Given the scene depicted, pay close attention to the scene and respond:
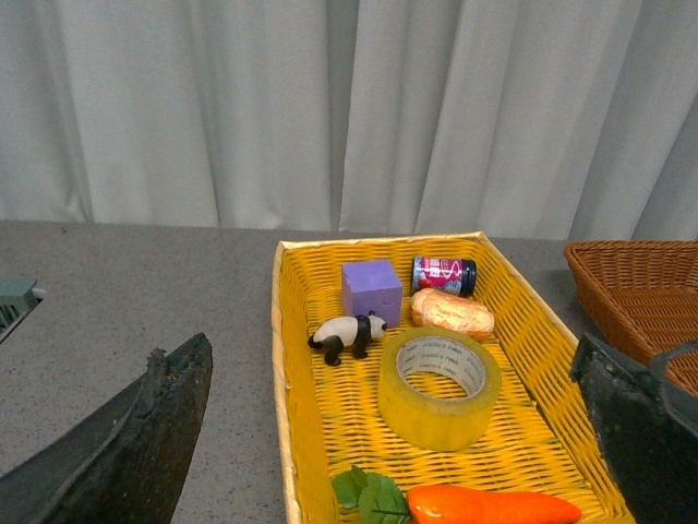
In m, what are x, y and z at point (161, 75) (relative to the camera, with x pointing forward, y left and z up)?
(0.592, 0.256, 0.263)

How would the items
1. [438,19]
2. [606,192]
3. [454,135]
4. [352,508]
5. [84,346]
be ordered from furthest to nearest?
1. [606,192]
2. [454,135]
3. [438,19]
4. [84,346]
5. [352,508]

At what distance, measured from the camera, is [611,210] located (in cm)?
73.5

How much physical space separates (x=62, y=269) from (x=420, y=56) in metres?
0.58

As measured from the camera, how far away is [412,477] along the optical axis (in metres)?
0.36

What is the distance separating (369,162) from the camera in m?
0.65

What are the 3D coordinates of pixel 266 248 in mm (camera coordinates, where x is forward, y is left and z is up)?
(681, 128, 31)

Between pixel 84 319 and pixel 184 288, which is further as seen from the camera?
pixel 184 288

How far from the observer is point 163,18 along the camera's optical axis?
0.56m

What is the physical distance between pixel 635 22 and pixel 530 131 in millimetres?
181

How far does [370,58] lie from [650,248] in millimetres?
475

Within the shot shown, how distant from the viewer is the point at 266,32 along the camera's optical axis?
56.4 centimetres

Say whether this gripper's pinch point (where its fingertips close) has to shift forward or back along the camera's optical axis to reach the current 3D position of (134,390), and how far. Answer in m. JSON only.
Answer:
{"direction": "back", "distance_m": 0.025}

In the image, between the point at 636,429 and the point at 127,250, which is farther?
the point at 127,250

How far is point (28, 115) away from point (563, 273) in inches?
32.47

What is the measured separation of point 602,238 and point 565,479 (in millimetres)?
530

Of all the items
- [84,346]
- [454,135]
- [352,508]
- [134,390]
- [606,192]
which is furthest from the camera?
[606,192]

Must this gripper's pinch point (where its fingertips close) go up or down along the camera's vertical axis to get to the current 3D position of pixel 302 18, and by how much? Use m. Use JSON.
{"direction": "up", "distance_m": 0.338}

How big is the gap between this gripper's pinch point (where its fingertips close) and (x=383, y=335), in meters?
0.39

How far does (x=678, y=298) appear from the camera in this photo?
603 mm

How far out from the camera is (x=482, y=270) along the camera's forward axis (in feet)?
1.91

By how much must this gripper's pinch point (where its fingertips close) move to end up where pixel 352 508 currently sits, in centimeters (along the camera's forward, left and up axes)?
(23.5, 0.7, -16.8)

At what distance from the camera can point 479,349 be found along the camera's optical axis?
43.1cm

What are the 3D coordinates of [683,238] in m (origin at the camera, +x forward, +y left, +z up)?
(0.730, -0.567, 0.050)

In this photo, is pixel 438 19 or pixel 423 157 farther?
pixel 423 157

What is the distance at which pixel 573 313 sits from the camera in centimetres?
57.1

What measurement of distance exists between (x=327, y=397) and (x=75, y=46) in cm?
56.2
